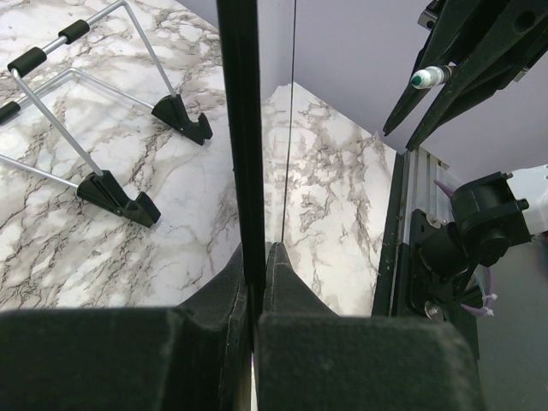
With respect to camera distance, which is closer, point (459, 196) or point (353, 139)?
point (459, 196)

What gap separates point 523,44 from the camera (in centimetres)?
18.6

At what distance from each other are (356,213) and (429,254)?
0.372 feet

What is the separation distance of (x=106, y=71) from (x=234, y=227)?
266mm

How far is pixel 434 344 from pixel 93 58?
20.23 inches

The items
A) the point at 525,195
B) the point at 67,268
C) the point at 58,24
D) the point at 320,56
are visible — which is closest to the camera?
the point at 67,268

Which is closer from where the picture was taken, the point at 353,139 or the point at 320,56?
the point at 353,139

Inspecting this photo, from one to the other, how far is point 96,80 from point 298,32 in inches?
15.46

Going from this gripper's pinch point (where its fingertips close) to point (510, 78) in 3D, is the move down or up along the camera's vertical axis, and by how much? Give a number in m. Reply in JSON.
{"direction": "up", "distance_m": 0.101}

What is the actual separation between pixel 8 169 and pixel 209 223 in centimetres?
18.5

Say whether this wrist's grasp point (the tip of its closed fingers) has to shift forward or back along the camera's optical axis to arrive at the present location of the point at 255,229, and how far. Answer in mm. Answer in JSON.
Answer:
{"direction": "back", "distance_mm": 66}

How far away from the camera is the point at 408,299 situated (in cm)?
41.8

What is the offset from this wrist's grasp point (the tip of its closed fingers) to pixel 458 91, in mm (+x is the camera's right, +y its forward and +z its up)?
(110, 39, 86)

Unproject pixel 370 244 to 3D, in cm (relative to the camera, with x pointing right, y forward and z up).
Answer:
(12.9, 46.0, -4.8)

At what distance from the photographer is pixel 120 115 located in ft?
1.288

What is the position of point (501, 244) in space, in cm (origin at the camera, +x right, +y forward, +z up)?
(25.6, 37.8, -4.0)

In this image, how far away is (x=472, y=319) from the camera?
0.457 meters

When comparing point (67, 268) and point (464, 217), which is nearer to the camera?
point (67, 268)

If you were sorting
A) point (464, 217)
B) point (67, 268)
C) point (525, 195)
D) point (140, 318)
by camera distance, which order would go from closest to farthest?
point (140, 318) < point (67, 268) < point (525, 195) < point (464, 217)

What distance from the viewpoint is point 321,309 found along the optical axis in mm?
77

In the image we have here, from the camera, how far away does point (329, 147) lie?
1.833ft

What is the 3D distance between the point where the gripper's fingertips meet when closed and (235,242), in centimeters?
21.4

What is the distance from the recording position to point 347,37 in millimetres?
612

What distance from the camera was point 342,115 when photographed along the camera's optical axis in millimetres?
648

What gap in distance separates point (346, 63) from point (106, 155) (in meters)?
0.484

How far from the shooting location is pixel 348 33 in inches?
23.94

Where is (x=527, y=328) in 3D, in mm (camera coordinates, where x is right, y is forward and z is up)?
(381, 502, -180)
